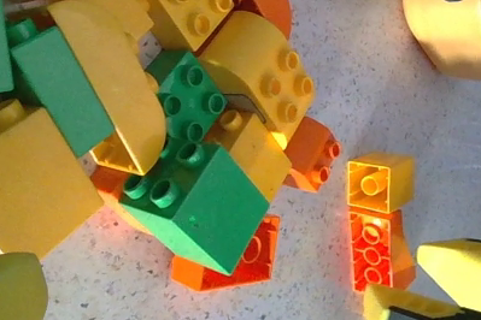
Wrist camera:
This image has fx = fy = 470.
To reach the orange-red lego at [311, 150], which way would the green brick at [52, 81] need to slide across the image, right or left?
right
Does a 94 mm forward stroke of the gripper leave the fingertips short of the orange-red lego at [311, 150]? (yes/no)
yes
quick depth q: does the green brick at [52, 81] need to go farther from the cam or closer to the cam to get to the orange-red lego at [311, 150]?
farther
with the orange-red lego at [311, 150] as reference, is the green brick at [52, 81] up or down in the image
up
